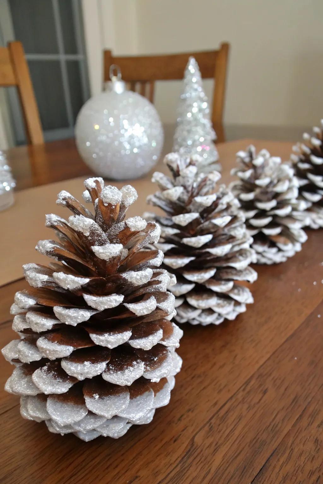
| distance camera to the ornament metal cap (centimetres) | 45.3 |
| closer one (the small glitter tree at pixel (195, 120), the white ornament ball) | white ornament ball |
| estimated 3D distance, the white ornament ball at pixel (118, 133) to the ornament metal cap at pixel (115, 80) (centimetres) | 5.9 |
